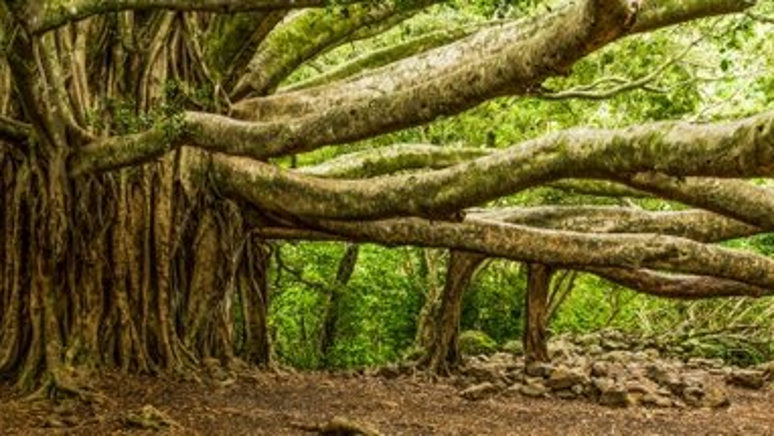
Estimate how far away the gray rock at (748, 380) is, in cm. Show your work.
Opposite edges: (725, 376), (765, 380)
True size: about 41.0 cm
Apparent size = sqrt((765 - 725)^2 + (380 - 376)^2) = 40 px
Focal length: about 1040 px
Distance from the camera = focal length * true size / apparent size = 1040 * 41.0 / 40 = 1066.0 cm
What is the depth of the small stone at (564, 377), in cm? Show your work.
Opposite edges: (546, 380), (586, 374)
True size: about 34.6 cm
Apparent size = sqrt((586 - 546)^2 + (380 - 374)^2) = 40 px
Distance from the camera = focal length * true size / apparent size = 1040 * 34.6 / 40 = 899.6 cm
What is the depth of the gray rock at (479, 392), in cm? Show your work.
Opposite edges: (459, 396), (499, 386)
True size: about 33.8 cm
Apparent size = sqrt((499 - 459)^2 + (396 - 386)^2) = 41 px
Distance from the camera = focal length * true size / apparent size = 1040 * 33.8 / 41 = 857.4 cm
